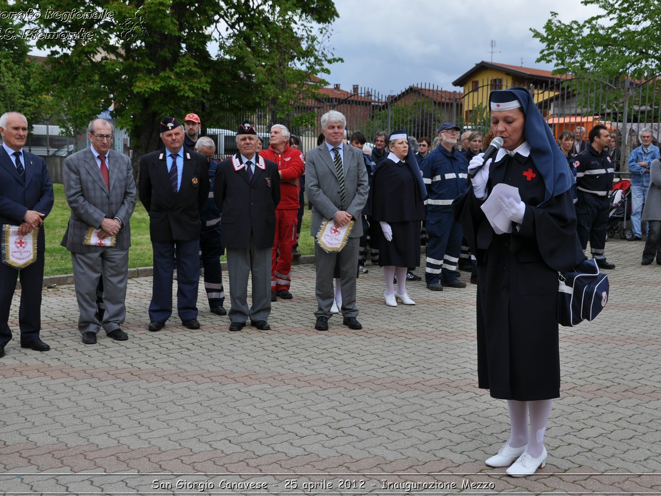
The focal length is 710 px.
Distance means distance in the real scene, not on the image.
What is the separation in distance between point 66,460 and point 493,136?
3405mm

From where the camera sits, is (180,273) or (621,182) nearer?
(180,273)

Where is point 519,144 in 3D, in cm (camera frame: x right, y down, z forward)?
(110, -60, 412)

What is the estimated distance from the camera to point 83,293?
24.1ft

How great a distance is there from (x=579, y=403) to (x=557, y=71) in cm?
3553

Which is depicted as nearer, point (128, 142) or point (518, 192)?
point (518, 192)

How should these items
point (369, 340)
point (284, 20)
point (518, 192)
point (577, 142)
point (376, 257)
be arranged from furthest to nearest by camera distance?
1. point (284, 20)
2. point (577, 142)
3. point (376, 257)
4. point (369, 340)
5. point (518, 192)

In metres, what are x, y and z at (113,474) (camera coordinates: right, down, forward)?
(-1.28, 1.34, 4.18)

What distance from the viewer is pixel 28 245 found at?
675 cm

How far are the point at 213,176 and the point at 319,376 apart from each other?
3.98 meters

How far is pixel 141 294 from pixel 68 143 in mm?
31781

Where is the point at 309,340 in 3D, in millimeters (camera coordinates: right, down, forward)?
(-217, 980, 7483)

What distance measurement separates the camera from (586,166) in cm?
1178

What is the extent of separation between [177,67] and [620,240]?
14.6 m

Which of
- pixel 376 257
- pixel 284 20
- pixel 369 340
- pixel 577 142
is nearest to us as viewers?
pixel 369 340

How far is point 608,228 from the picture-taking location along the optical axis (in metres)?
16.3

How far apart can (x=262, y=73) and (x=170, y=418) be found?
19.2 metres

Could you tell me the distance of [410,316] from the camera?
28.8 ft

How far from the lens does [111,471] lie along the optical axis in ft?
13.9

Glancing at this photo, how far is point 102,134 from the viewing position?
7.28 meters

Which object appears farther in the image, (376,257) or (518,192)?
(376,257)

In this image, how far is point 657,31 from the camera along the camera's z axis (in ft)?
108

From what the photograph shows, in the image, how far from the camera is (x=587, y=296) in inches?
157
